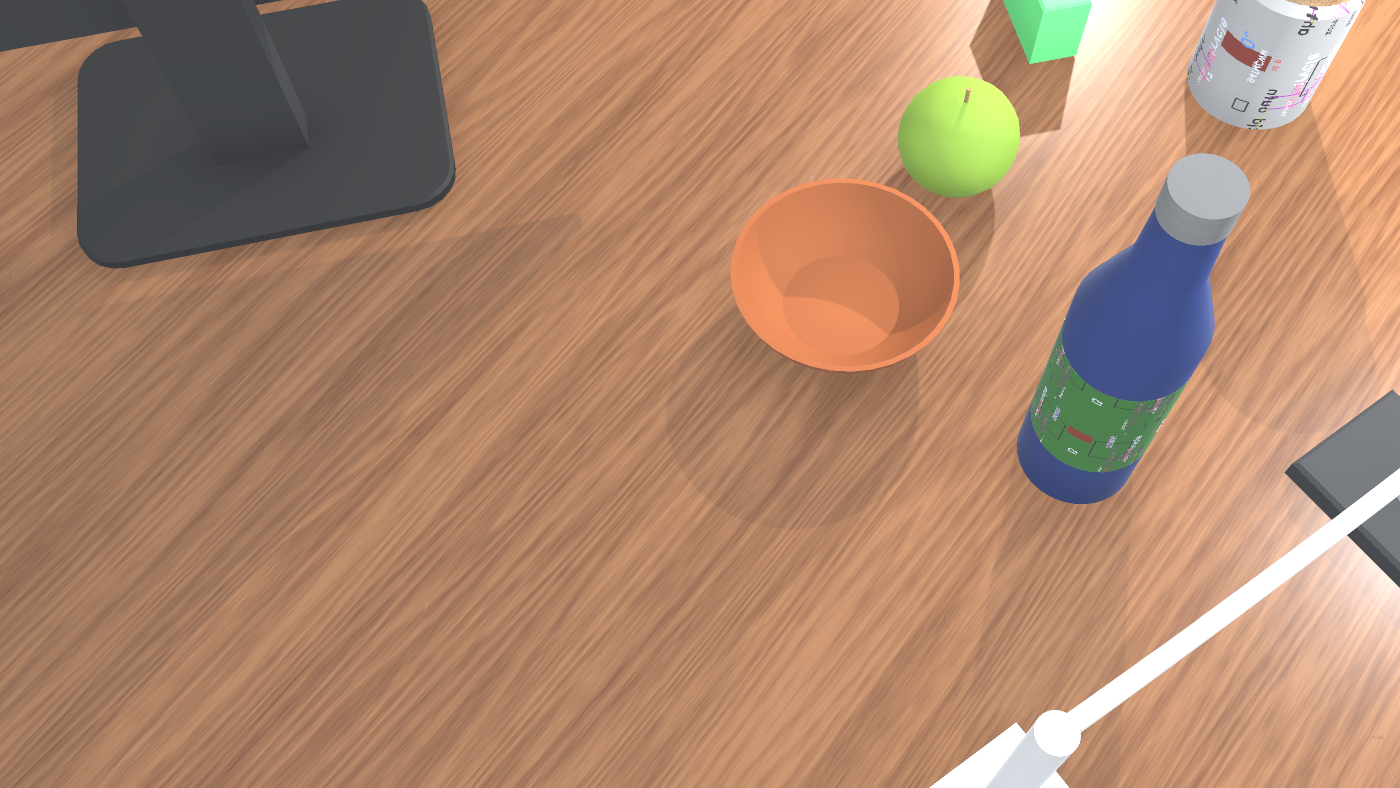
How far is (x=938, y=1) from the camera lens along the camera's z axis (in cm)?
84.8

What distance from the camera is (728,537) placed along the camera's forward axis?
2.250ft

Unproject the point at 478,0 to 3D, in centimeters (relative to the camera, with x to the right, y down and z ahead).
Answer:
(-14.2, -25.2, 86.1)

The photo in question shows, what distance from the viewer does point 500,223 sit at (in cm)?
78.0

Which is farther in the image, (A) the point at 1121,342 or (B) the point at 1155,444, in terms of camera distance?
(B) the point at 1155,444

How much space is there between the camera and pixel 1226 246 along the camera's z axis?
0.757 metres

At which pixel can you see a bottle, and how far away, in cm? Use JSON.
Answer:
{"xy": [1132, 339], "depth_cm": 55.6}

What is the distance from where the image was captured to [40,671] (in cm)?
66.5

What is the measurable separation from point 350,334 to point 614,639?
0.233 metres

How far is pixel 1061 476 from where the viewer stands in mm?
667

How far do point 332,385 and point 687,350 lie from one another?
19.5 cm

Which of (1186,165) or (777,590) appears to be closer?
(1186,165)

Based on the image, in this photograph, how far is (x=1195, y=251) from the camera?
510mm

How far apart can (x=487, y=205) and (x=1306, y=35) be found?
46.0cm

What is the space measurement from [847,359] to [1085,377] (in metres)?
0.161

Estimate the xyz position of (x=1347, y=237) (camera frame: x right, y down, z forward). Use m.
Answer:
(0.364, -0.088, 0.757)

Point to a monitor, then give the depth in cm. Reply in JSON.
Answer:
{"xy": [246, 118], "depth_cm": 76.5}

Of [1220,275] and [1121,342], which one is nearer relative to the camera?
[1121,342]

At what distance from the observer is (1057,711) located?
0.424 m
